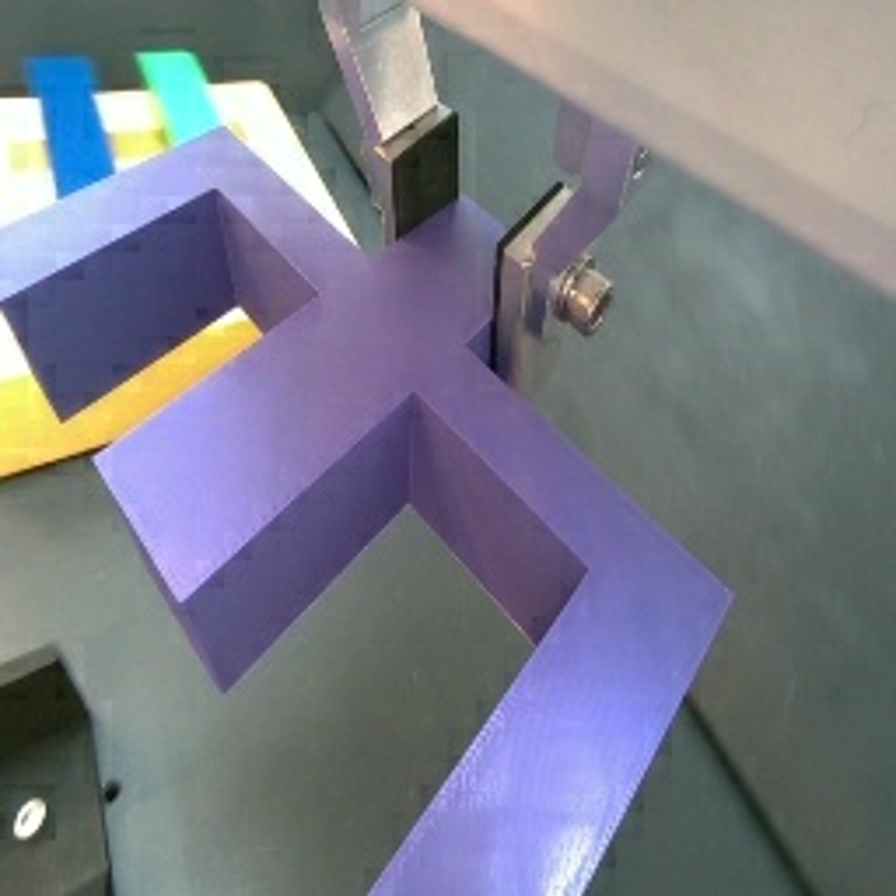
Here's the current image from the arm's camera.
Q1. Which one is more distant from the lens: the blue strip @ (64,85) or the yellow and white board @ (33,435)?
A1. The blue strip.

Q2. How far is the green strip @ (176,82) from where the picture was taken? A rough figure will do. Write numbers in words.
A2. Three hundred ninety-four millimetres.

